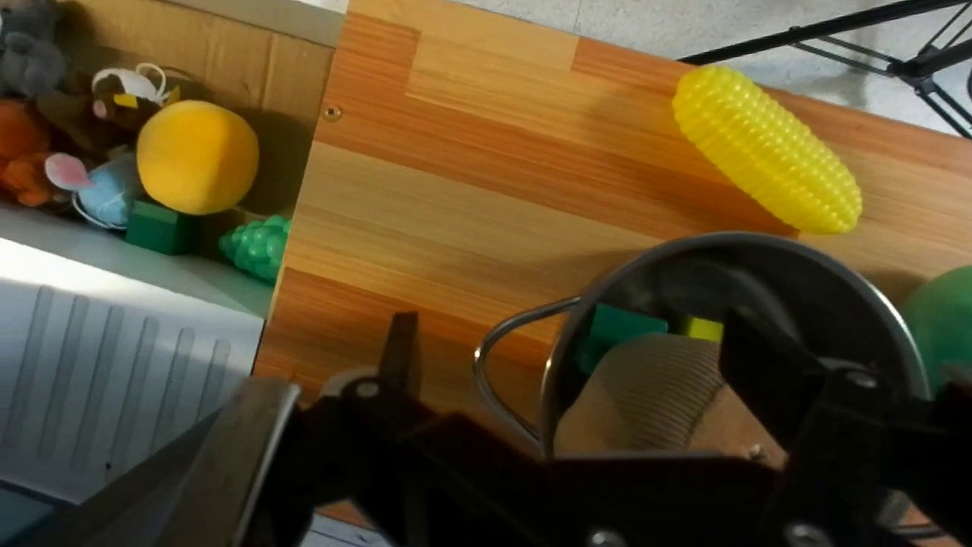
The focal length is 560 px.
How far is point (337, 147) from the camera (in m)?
0.268
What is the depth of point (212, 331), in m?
0.279
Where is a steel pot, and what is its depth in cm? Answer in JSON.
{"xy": [733, 241], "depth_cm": 20.4}
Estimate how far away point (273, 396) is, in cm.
10.7
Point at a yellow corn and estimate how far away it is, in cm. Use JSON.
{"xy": [767, 152], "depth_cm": 21.9}
